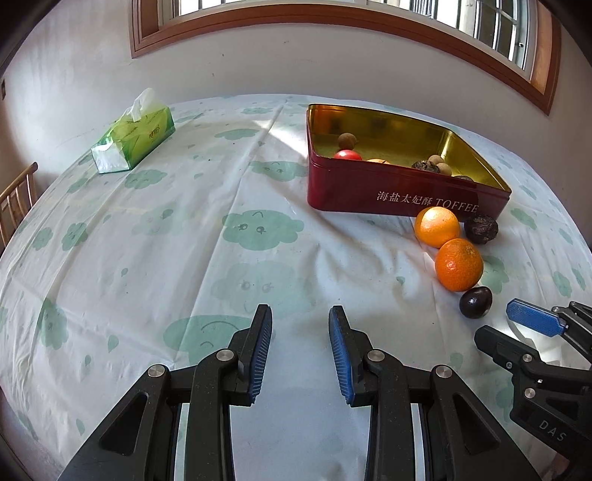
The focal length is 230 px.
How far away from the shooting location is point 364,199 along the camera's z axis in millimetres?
194

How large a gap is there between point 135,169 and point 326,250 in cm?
29.4

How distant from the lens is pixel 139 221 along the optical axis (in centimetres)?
19.4

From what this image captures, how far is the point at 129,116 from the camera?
26.2 cm

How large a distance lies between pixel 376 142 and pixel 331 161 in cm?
19.7

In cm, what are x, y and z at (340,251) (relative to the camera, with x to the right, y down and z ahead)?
(3.4, 0.8, 17.3)

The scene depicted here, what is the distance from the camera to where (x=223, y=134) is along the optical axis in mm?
327

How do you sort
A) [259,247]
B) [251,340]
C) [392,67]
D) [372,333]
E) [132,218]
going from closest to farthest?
[251,340] → [372,333] → [259,247] → [132,218] → [392,67]

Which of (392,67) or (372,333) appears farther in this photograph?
(392,67)

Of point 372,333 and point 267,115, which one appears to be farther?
point 267,115

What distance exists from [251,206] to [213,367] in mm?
158

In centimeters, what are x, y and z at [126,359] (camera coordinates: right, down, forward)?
(-11.4, 7.8, 10.8)

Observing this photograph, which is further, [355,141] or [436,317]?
[355,141]

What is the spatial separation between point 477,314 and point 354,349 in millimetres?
118

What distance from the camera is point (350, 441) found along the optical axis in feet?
0.282

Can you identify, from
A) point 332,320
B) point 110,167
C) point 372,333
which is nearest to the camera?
point 332,320

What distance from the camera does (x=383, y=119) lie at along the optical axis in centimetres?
29.5

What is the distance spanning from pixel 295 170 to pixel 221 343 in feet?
0.632

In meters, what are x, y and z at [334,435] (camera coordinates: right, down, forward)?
(0.020, 0.103, 0.089)

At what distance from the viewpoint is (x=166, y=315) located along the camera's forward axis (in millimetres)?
133

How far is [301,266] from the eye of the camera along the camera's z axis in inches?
6.43

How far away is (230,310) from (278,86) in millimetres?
680

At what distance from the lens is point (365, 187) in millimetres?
185
